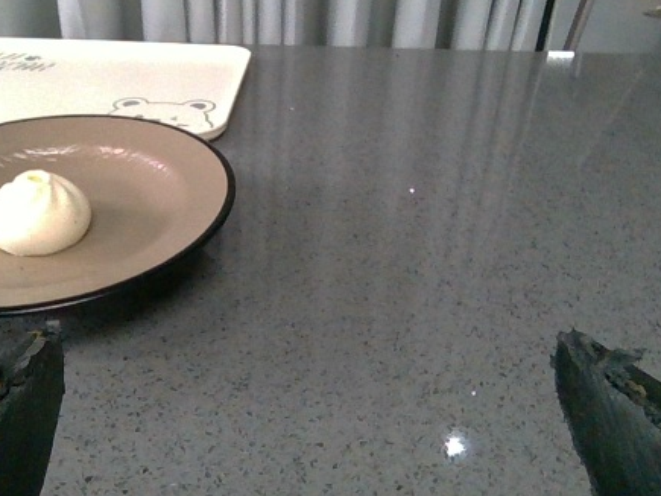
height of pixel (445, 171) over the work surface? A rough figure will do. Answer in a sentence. Its height is 0 millimetres.
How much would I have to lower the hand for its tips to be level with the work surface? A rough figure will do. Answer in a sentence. I'd estimate 146 millimetres.
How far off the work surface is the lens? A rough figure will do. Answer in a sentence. The camera is at 215 millimetres.
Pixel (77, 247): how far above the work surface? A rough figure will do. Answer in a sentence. Its height is 21 millimetres.
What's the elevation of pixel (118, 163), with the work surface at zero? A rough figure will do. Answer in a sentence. It's 30 millimetres up.
